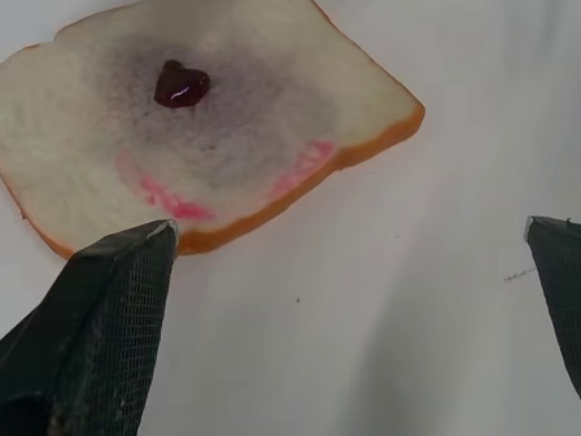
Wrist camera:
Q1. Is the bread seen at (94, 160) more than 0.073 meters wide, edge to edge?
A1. yes

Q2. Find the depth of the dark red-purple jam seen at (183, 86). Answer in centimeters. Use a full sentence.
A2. The estimated depth of the dark red-purple jam seen at (183, 86) from the camera is 17.6 centimeters.

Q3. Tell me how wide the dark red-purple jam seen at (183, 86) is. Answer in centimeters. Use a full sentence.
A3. From the image, the width of the dark red-purple jam seen at (183, 86) is estimated at 1.7 centimeters.

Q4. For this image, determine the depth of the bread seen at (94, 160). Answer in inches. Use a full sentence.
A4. The range from the camera to the bread seen at (94, 160) is 6.2 inches.

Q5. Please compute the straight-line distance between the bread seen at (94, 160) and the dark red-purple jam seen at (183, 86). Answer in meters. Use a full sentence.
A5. distance from the bread seen at (94, 160) to the dark red-purple jam seen at (183, 86) is roughly 0.040 meters

